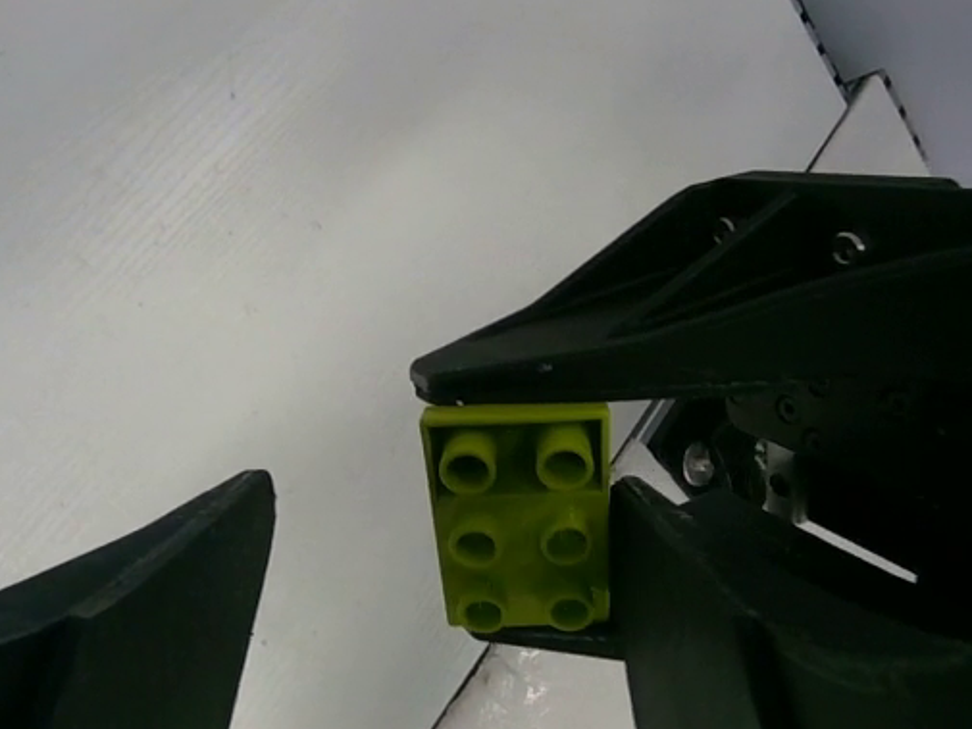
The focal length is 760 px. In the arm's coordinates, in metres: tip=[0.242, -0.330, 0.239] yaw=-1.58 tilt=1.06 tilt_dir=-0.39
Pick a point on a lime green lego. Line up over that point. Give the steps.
Lime green lego: pixel (518, 518)
Spot straight below the gripper: (434, 489)
Error right in the picture ≈ 0.004 m
Error up in the picture ≈ -0.004 m
Picture right, in the arm's axes = (cos(yaw), sin(yaw)) = (cos(-1.58), sin(-1.58)) = (-0.009, -1.000)
Picture up, in the arm's axes = (-sin(yaw), cos(yaw)) = (1.000, -0.009)
Move = error right × picture right + error up × picture up = 0.004 × (-0.009, -1.000) + (-0.004) × (1.000, -0.009) = (-0.004, -0.004) m
Goal = tip + move = (0.242, -0.330) + (-0.004, -0.004) = (0.238, -0.334) m
Length of the move = √((-0.004)² + (-0.004)²) = 0.006 m
Already lined up (within 0.02 m)? 0.006 < 0.02, so yes
